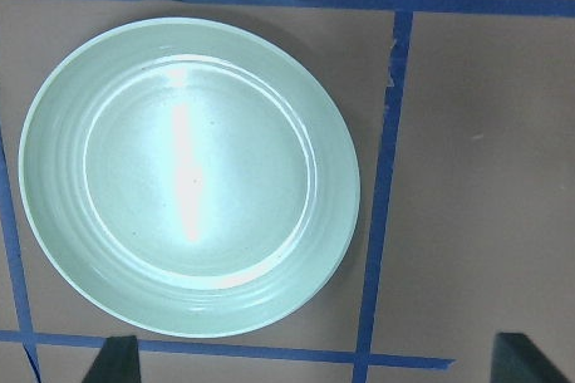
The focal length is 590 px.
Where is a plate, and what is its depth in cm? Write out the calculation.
Pixel: (191, 178)
Endpoints: (19, 177), (358, 177)
Size in the image = 358 - 19 = 339 px
Real size ≈ 19.7 cm
Distance = focal length × real size / size in the image = 590 × 19.7 / 339 = 34.3 cm
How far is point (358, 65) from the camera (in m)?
0.33
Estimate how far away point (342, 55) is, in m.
0.33
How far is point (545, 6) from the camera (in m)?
0.31
